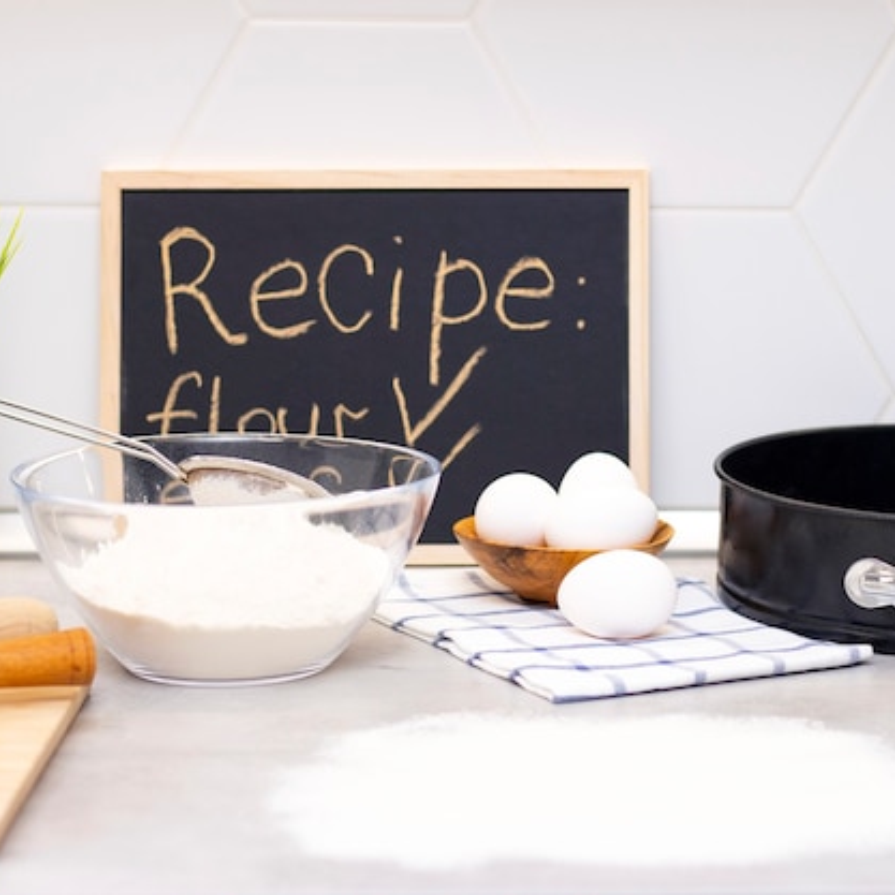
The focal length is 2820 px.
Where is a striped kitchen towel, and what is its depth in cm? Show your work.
Location: (587, 657)
Edges: (376, 619), (866, 657)
Span in the image = sqrt((866 - 376)^2 + (657 - 619)^2) = 491 px
True span: about 24.8 cm
Depth = focal length * true span / span in the image = 2820 * 24.8 / 491 = 142.4 cm
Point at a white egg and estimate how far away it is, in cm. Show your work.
Location: (619, 595)
Edges: (559, 599), (677, 591)
Span in the image = sqrt((677 - 559)^2 + (599 - 591)^2) = 118 px
True span: about 6.0 cm
Depth = focal length * true span / span in the image = 2820 * 6.0 / 118 = 143.4 cm
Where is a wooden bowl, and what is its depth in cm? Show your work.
Location: (535, 561)
Edges: (475, 561), (664, 548)
Span in the image = sqrt((664 - 475)^2 + (561 - 548)^2) = 189 px
True span: about 10.0 cm
Depth = focal length * true span / span in the image = 2820 * 10.0 / 189 = 149.2 cm
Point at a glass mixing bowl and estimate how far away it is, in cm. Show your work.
Location: (228, 554)
Edges: (43, 559), (417, 537)
Span in the image = sqrt((417 - 43)^2 + (559 - 537)^2) = 375 px
True span: about 18.0 cm
Depth = focal length * true span / span in the image = 2820 * 18.0 / 375 = 135.4 cm
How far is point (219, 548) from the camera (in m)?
1.331
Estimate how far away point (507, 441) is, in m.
1.641
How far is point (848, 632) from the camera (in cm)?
141.6
